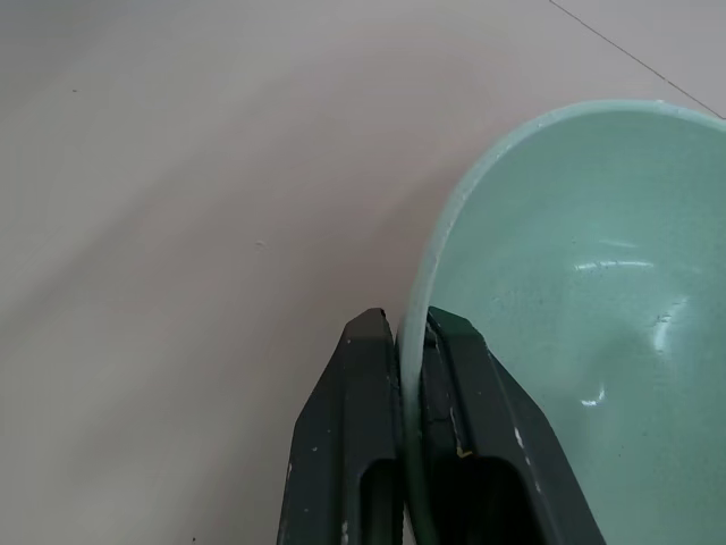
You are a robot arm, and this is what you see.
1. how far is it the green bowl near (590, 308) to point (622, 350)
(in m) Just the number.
0.015
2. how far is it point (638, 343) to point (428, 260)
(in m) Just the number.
0.087
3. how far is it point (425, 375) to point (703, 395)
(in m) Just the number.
0.106
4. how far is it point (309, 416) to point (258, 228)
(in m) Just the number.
0.081
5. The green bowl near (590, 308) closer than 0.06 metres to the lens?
no
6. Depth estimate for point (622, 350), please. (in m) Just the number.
0.126
